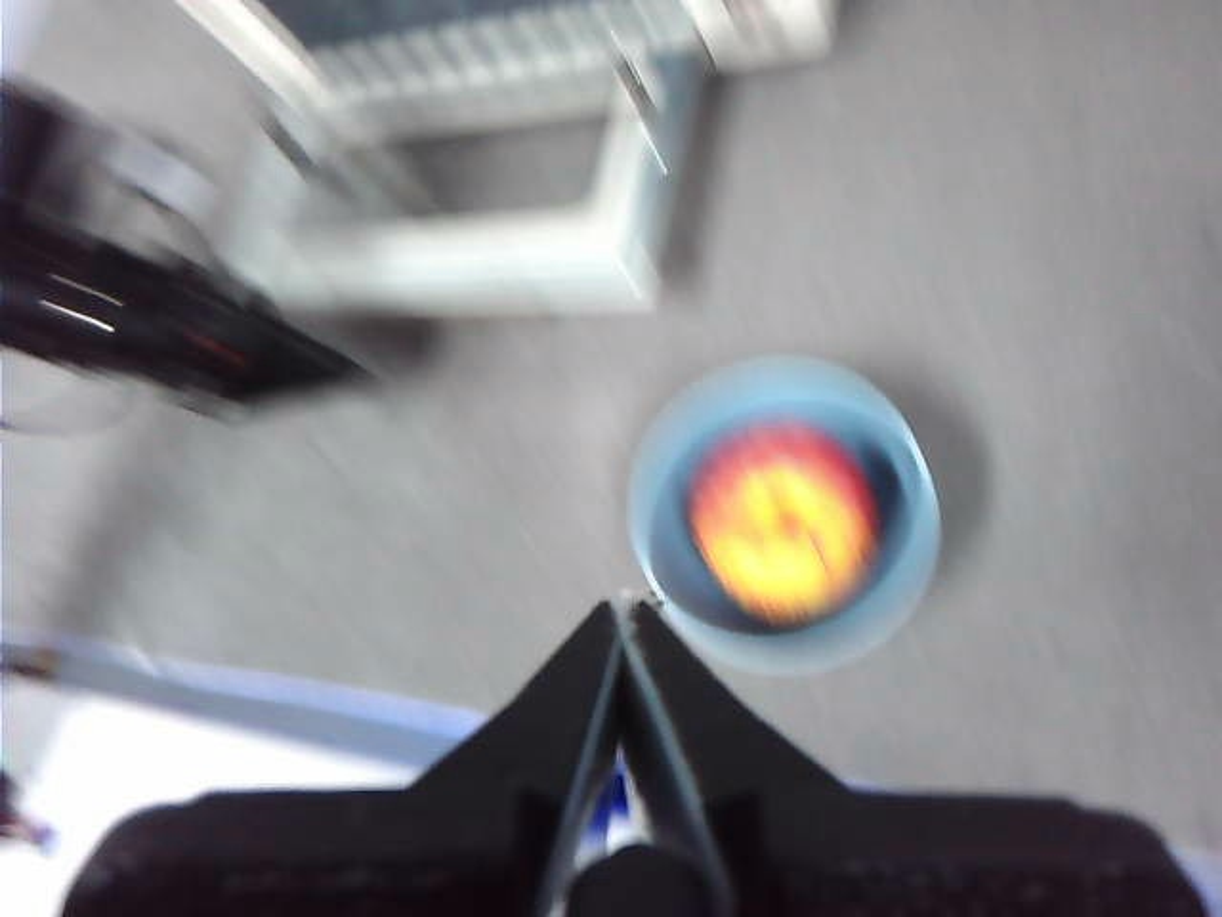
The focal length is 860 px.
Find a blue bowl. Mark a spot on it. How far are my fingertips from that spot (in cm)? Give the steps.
Where the fingertips would meet: pixel (625, 621), depth ≈ 13.4 cm
Blue bowl: pixel (825, 396), depth ≈ 36.1 cm
Forward = object depth - fingertip depth = 36.1 - 13.4 = 22.7 cm
Right of the fingertips ≈ 8.4 cm
Down from the fingertips ≈ -5.1 cm
Straight-line distance = √(forward² + right² + down²) = √(22.7² + 8.4² + (-5.1)²) = 24.7 cm
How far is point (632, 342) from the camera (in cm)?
46.5
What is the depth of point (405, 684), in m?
0.449
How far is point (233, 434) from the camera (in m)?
0.556
